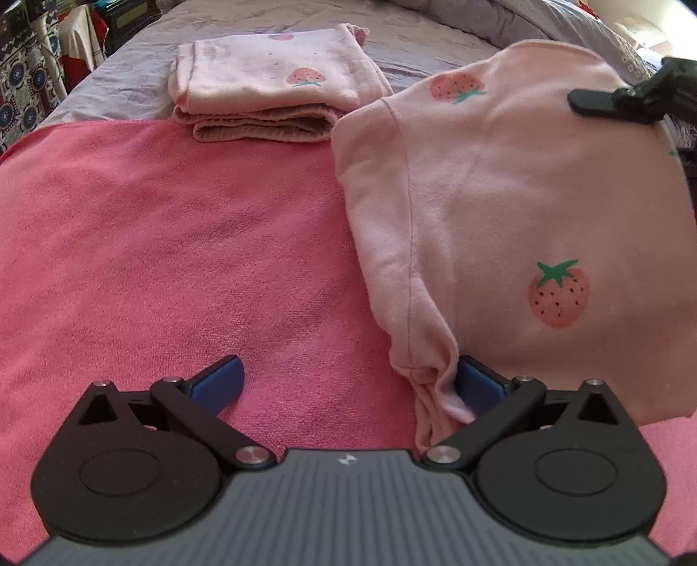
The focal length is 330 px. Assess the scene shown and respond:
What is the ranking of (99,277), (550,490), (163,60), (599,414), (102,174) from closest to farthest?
1. (550,490)
2. (599,414)
3. (99,277)
4. (102,174)
5. (163,60)

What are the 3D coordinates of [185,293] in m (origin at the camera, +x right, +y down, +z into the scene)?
(-0.085, 0.006, 0.152)

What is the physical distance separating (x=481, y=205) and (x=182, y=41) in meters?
0.429

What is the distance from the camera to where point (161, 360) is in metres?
0.133

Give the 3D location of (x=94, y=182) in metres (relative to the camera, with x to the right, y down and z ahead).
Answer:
(-0.175, -0.068, 0.164)

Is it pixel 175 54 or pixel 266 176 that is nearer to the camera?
pixel 266 176

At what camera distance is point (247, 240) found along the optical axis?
0.573ft

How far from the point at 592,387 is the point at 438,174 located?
11.2 centimetres

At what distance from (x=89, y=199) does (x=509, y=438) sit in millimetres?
248

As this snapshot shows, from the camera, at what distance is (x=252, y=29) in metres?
0.337

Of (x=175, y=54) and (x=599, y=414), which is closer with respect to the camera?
(x=599, y=414)

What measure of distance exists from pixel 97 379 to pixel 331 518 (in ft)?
0.466

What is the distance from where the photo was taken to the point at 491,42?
53.4 centimetres

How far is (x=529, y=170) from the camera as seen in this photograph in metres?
0.120

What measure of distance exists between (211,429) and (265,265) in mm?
112

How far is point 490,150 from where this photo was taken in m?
0.131

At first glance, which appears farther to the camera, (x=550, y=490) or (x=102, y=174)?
(x=102, y=174)

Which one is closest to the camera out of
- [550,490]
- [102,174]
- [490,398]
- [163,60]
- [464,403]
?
[550,490]

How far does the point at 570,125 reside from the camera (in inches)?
4.60

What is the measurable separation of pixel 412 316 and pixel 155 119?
0.253 metres

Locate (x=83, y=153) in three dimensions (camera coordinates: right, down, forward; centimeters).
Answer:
(-20.4, -9.8, 17.1)

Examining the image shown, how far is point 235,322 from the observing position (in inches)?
5.95

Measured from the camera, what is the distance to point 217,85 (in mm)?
183
